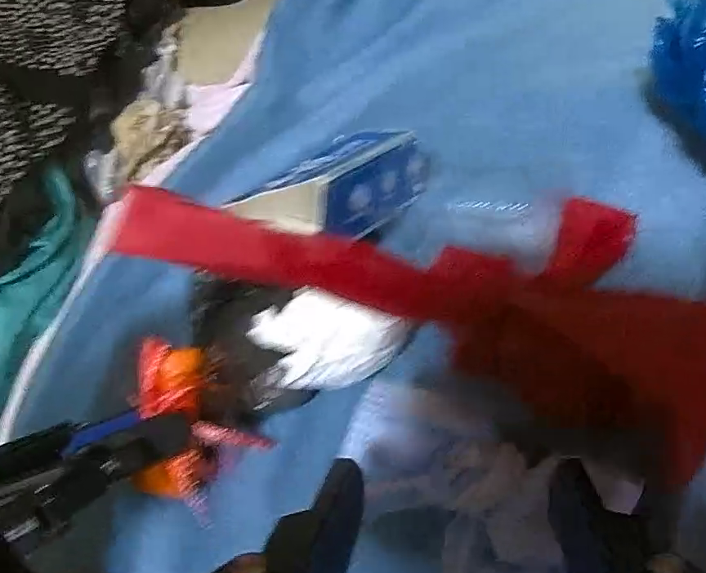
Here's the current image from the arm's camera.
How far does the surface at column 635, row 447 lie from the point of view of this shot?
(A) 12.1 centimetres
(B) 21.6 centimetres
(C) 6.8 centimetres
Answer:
(A)
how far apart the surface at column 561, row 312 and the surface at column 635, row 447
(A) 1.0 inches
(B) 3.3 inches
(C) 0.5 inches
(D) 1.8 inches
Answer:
(D)
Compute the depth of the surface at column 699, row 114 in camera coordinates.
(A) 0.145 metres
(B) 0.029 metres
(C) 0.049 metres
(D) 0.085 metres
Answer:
(A)
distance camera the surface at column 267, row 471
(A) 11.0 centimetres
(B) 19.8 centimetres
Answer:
(B)
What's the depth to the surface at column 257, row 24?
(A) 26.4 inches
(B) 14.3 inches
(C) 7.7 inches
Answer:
(A)
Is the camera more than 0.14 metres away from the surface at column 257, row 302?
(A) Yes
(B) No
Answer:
(A)
